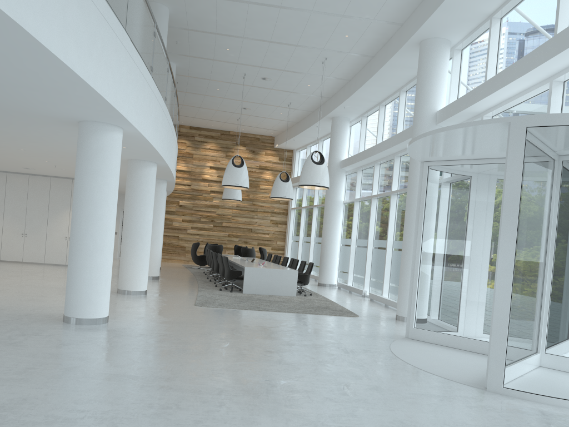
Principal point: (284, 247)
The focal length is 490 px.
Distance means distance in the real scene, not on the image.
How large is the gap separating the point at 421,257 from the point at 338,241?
30.6ft

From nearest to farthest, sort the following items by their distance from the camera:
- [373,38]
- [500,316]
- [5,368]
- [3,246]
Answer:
[5,368]
[500,316]
[373,38]
[3,246]

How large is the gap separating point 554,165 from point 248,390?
162 inches

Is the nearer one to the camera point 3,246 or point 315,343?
point 315,343

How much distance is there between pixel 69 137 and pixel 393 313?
8014 mm

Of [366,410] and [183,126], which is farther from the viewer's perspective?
[183,126]

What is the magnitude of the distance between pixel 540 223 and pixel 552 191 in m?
0.37

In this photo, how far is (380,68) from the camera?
12.7 m

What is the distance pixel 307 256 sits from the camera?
888 inches

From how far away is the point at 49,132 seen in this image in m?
8.70

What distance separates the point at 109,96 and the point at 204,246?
18.2m

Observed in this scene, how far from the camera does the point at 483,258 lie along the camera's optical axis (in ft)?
26.0

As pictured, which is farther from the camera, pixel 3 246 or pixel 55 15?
pixel 3 246

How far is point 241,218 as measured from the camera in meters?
24.6

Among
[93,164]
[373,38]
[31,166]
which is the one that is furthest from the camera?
[31,166]

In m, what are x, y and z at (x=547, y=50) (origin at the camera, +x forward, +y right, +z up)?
(6.76, 3.61, 2.71)

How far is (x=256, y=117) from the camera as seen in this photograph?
21.1 metres

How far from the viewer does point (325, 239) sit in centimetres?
1787

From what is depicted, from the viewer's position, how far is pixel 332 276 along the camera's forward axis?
703 inches

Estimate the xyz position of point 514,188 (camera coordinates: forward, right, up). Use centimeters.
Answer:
(562, 263, 68)

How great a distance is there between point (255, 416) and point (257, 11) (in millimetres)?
9791

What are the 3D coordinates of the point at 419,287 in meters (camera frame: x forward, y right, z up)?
(8.62, 2.36, -0.70)

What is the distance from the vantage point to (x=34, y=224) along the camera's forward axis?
1704 cm
